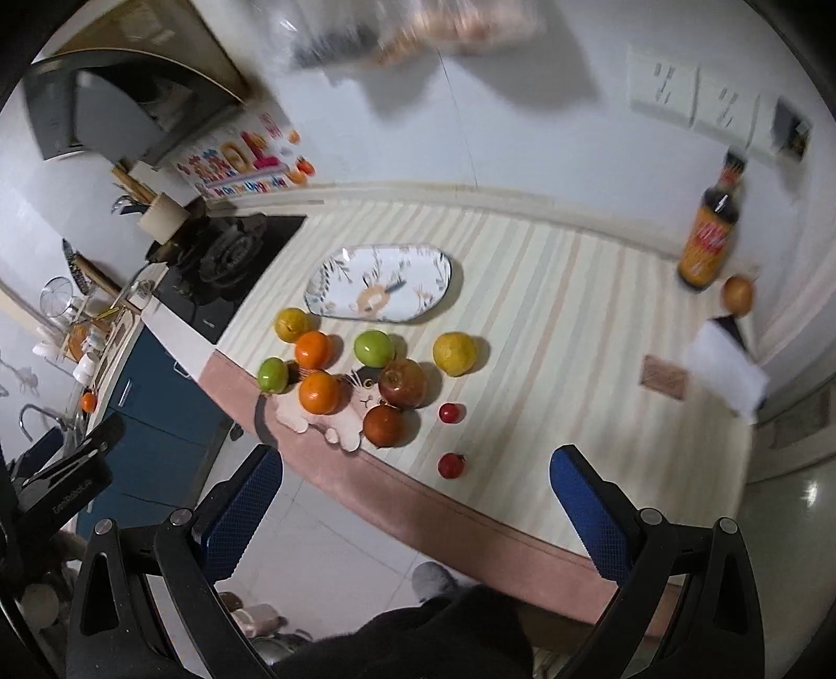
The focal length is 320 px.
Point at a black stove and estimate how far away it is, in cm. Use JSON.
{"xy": [229, 262], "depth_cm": 75.7}
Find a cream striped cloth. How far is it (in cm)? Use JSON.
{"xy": [549, 325], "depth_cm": 42.9}
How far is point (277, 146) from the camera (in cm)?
63.4
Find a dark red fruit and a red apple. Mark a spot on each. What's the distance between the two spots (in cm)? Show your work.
Dark red fruit: at (384, 425), depth: about 38.6 cm
Red apple: at (403, 382), depth: about 40.1 cm
Offset across the image: about 5.7 cm
Depth offset = 40.1 - 38.6 = 1.5 cm
Distance = sqrt(offset across the image^2 + depth offset^2) = sqrt(5.7^2 + 1.5^2) = 5.9 cm
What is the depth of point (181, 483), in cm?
126.6
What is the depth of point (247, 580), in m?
1.107
